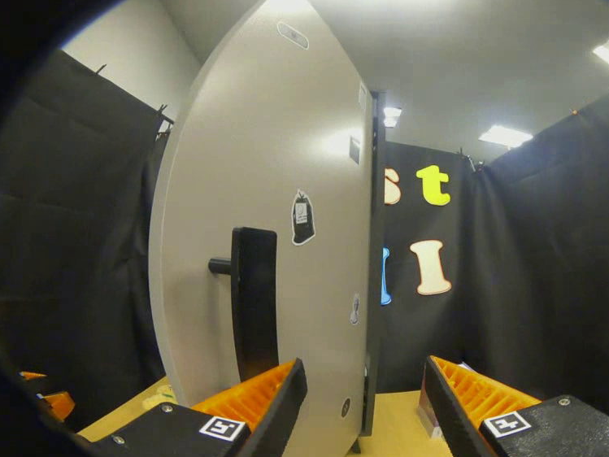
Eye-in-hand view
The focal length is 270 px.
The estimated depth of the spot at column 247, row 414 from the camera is 86 mm.
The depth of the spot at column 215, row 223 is 150 mm.
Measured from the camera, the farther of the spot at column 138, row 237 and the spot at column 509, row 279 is the spot at column 138, row 237.
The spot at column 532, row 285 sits 688 mm from the camera.
